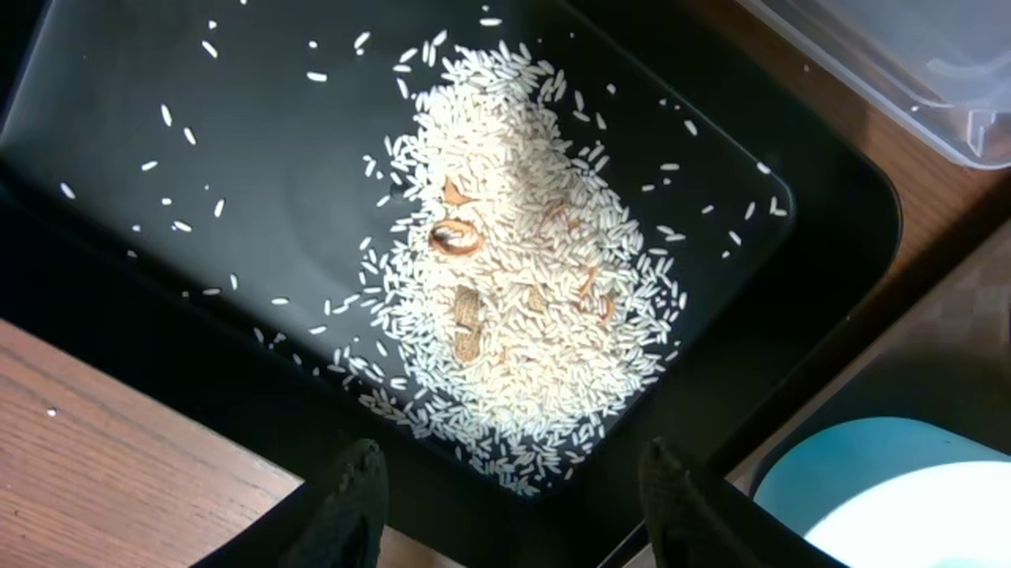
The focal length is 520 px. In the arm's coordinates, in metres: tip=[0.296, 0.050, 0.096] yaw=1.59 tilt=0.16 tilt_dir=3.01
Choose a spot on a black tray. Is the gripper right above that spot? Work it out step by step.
Black tray: pixel (86, 120)
Spot straight below the gripper: (501, 297)
Offset right in the image ≈ -0.143 m
Offset up in the image ≈ 0.061 m
Image right, in the arm's axes = (cos(yaw), sin(yaw)) = (cos(1.59), sin(1.59)) = (-0.019, 1.000)
Image up, in the arm's axes = (-sin(yaw), cos(yaw)) = (-1.000, -0.019)
Move = offset right × image right + offset up × image up = -0.143 × (-0.019, 1.000) + 0.061 × (-1.000, -0.019) = (-0.058, -0.144) m
Goal = tip + move = (0.296, 0.050) + (-0.058, -0.144) = (0.238, -0.094) m
Distance to move = √((-0.058)² + (-0.144)²) = 0.155 m
Lined up (within 0.02 m)? 0.155 ≥ 0.02, so no
